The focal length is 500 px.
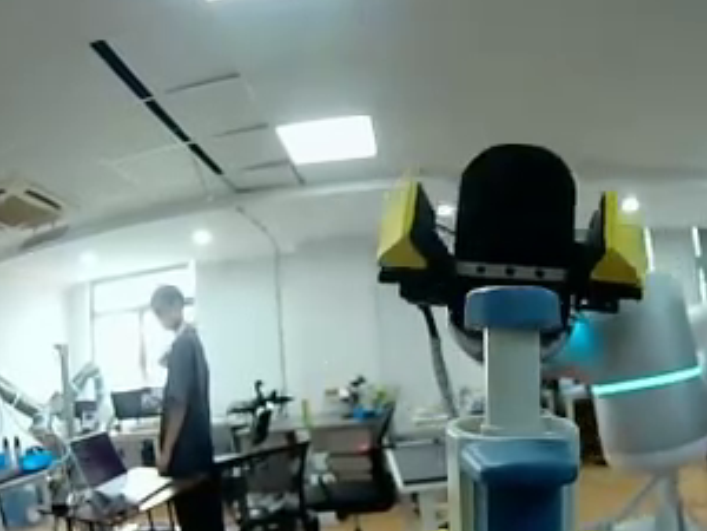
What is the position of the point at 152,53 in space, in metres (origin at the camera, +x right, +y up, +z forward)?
(-1.018, 1.008, 2.102)

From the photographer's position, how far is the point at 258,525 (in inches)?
84.64

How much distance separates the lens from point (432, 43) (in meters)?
2.285

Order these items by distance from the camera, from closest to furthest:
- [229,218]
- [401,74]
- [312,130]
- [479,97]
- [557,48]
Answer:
[557,48] < [401,74] < [479,97] < [312,130] < [229,218]

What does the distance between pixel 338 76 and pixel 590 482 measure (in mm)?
3597

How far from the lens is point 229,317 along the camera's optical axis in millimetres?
5485

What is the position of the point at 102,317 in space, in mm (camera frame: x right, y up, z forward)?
(-3255, -493, 5802)

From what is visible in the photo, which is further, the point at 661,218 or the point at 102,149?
the point at 661,218

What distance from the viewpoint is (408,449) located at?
7.325 ft

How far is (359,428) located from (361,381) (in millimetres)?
619

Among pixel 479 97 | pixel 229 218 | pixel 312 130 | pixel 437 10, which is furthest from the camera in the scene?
pixel 229 218

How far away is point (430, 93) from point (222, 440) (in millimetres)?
3771

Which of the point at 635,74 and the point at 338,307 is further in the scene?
the point at 338,307

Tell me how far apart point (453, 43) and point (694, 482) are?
3.493 m

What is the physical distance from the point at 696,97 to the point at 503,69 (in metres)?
1.300

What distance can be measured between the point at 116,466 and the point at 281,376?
10.654 ft

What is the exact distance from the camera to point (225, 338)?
5434mm

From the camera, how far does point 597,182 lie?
386.9 cm

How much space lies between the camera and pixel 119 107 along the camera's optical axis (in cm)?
249.0

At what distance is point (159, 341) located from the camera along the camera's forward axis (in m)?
5.608

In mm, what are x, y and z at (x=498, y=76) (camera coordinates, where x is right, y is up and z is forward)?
(731, 1069, 2570)

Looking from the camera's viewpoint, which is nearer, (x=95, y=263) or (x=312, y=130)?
(x=312, y=130)

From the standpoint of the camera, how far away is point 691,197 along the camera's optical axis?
4108 mm
